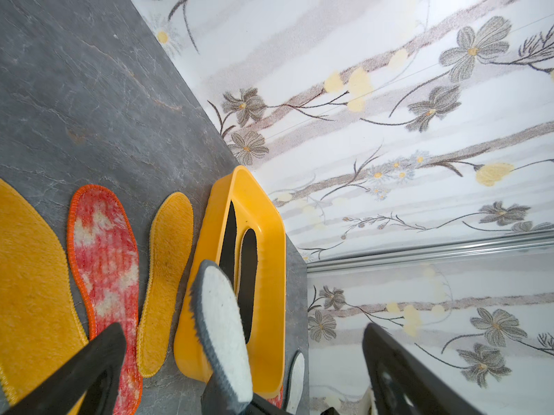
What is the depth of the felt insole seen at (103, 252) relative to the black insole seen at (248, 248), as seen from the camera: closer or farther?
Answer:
closer
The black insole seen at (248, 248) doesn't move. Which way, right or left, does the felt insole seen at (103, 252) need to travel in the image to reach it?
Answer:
right
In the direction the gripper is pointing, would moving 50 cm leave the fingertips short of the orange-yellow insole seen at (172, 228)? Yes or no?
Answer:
No.
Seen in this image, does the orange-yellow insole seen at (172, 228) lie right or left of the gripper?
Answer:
left
